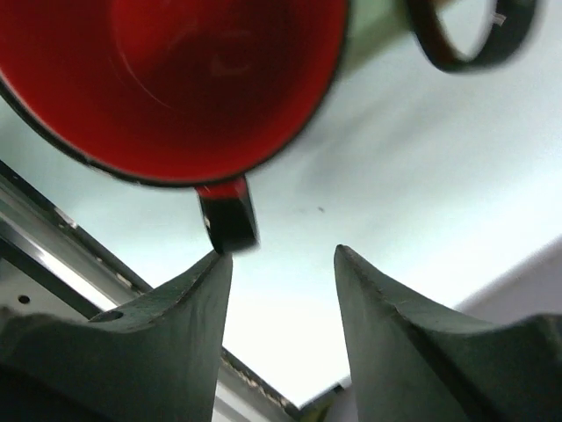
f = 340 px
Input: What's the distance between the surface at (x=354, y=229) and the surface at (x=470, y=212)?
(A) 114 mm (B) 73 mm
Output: (B) 73 mm
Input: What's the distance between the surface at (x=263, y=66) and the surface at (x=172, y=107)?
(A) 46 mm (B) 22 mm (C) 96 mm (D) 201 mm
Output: (A) 46 mm
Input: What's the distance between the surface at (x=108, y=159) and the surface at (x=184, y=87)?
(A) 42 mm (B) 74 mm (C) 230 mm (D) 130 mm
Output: (B) 74 mm
